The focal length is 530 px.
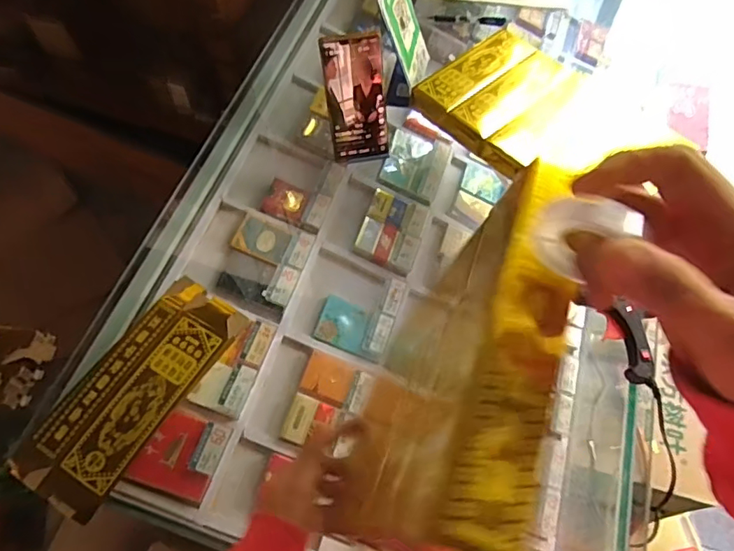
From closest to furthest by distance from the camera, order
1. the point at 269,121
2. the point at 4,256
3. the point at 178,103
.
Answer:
the point at 269,121 → the point at 178,103 → the point at 4,256

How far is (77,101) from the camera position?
149.8cm

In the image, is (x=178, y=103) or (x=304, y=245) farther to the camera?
(x=178, y=103)

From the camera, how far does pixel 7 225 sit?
1.76 metres

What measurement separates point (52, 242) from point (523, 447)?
1.87 meters

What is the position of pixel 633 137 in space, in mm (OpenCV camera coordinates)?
(903, -468, 1780)

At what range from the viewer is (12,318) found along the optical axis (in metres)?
1.69

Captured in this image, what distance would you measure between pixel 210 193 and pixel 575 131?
1.63 m

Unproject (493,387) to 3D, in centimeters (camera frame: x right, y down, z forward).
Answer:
(5.3, 4.6, 21.9)

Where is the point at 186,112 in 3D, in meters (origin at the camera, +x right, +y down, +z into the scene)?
(-0.468, -0.422, 1.365)

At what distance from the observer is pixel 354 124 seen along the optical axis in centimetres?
67.7

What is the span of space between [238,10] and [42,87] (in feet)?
2.47

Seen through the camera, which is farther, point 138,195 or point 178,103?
point 138,195

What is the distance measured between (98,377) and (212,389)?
0.12 meters

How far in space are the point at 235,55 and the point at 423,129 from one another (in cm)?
60.4

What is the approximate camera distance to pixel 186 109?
135.8 cm

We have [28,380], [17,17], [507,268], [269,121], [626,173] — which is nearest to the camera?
[626,173]

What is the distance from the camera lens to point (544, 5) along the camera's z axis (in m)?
0.85

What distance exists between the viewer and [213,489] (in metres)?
0.59

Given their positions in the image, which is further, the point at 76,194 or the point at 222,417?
the point at 76,194

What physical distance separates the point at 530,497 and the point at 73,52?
1650mm

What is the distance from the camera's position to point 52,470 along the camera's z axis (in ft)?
1.69

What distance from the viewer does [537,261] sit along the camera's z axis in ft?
0.81
